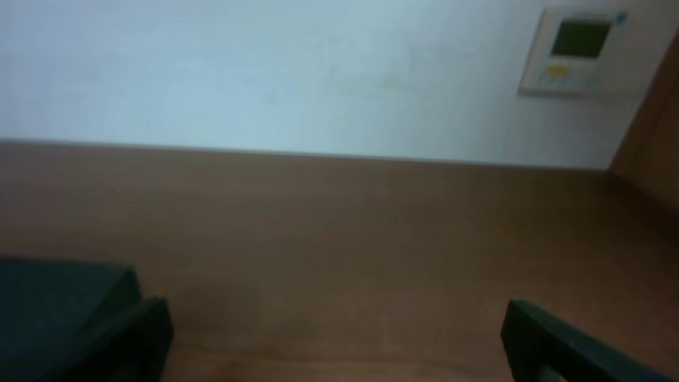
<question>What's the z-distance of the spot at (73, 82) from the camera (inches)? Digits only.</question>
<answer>21.9</answer>
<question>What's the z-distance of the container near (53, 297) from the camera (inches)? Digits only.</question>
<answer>8.1</answer>
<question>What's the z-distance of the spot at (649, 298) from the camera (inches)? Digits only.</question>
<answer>13.9</answer>
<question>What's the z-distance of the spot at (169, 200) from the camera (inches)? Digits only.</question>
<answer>18.1</answer>
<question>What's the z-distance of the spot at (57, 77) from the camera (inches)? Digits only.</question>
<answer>21.7</answer>
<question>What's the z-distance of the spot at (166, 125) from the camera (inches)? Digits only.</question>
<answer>23.4</answer>
